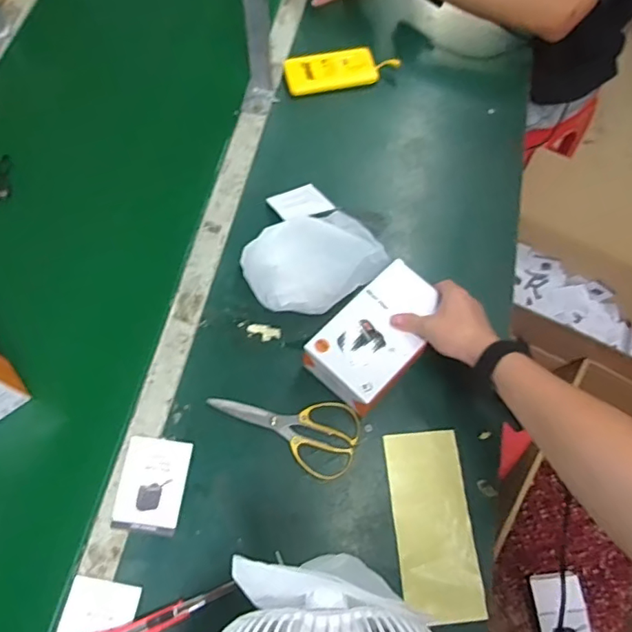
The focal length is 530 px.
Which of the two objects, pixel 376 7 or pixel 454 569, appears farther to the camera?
pixel 376 7

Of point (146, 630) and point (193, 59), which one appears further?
point (193, 59)

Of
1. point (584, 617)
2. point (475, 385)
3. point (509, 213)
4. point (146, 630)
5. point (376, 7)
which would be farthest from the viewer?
point (584, 617)

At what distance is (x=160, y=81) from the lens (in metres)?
0.99

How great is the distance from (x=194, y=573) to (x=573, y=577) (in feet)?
3.17

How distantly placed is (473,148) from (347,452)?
0.50 metres

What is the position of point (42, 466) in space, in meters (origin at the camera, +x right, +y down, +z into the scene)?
(-0.334, 0.184, 0.649)

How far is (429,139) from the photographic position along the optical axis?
81.5 centimetres

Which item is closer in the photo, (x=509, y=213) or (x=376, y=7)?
(x=509, y=213)

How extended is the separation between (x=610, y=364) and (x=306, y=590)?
37.74 inches

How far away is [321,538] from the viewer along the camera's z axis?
0.59m

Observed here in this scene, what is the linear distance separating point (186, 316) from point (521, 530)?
0.98 m

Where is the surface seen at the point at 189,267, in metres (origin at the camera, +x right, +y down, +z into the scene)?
(-0.170, -0.065, 0.717)

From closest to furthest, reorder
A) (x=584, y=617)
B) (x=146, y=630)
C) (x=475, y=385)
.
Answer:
(x=146, y=630) < (x=475, y=385) < (x=584, y=617)

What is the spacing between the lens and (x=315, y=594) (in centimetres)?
41.5

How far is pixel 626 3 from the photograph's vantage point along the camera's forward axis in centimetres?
102.4

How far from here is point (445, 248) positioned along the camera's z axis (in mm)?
750

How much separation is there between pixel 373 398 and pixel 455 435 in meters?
0.13

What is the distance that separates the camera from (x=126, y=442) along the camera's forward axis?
0.62m

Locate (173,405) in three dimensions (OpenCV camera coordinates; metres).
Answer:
(-0.172, 0.108, 0.641)

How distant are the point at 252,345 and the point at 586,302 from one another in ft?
3.93

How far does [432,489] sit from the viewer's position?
2.011 feet

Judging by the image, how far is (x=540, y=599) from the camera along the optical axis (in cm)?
119.4
